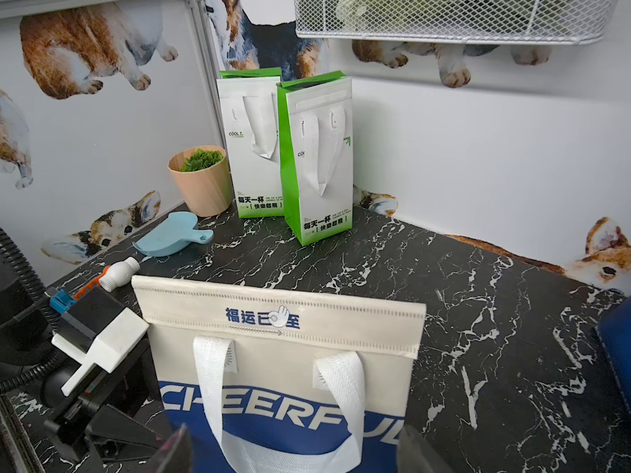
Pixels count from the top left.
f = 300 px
> left or right of the gripper, the bag at <282, 369>? Tell me briefly.
Left.
> Alignment to the white handle at <288, 472>, two components please: lateral and vertical. [centimetres] Tell me briefly.
I'd say 0.7 cm left and 15.5 cm down.
> If the hand keeps moving straight where it points, how far until the fingertips are level with the white handle at <288, 472> (centimetres)? Tell me briefly.
8.7 cm along the approach axis.
> how far do I still have to push forward to be even with the bag at <282, 369>
[centimetres] Tell me briefly.
About 9.4 cm, forward only.
